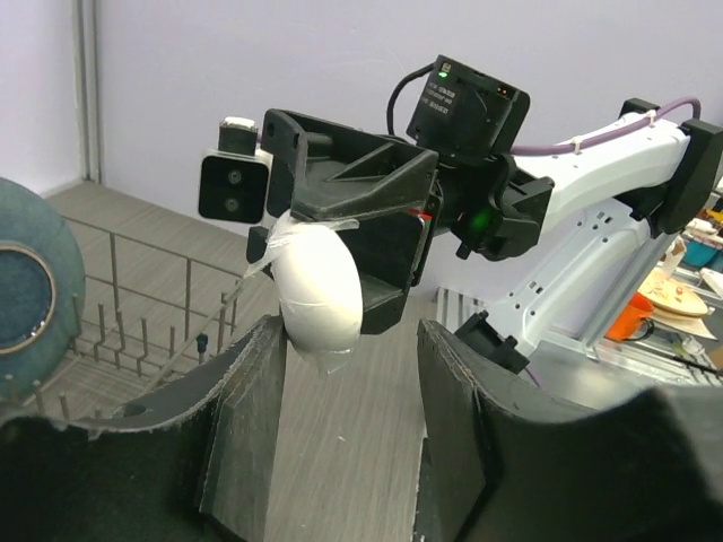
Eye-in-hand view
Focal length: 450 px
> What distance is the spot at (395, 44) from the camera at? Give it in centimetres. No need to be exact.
about 68cm
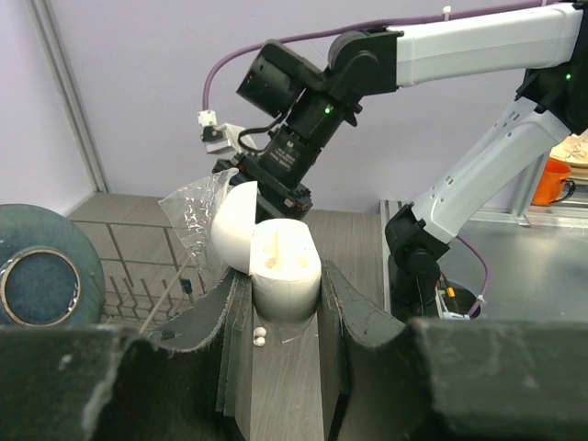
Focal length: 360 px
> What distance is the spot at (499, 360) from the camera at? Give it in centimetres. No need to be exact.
about 3cm
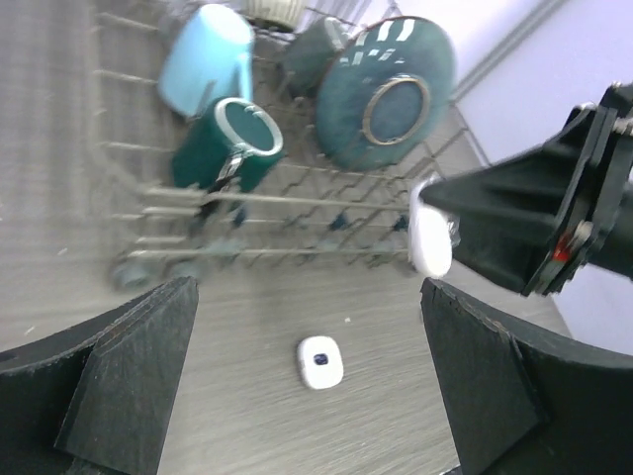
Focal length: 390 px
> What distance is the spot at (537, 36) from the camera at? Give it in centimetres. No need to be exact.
about 83cm
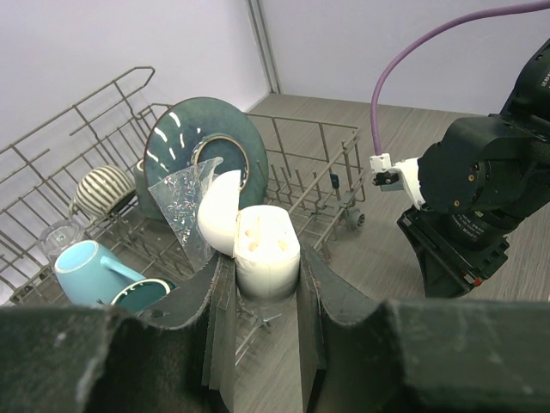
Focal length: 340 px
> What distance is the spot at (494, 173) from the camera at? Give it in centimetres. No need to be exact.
about 24cm
